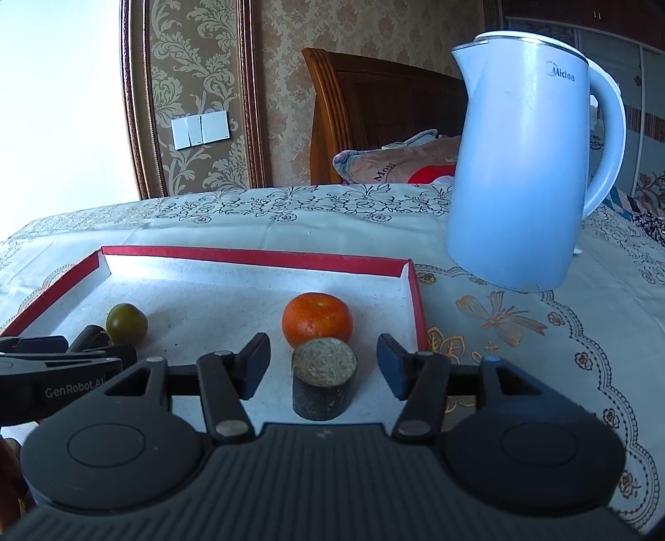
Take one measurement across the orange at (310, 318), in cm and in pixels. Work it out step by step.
Real size ≈ 4.3 cm
Endpoints: (281, 322), (351, 314)
Size in the image = √((351 − 281)² + (322 − 314)²) = 70 px
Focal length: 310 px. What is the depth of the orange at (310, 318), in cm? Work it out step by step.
Depth = focal length × real size ÷ size in the image = 310 × 4.3 ÷ 70 = 19.0 cm
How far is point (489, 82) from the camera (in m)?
0.201
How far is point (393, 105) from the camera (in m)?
1.200
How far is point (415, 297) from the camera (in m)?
0.195
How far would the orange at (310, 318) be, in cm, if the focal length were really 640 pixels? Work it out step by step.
Depth = focal length × real size ÷ size in the image = 640 × 4.3 ÷ 70 = 39.3 cm
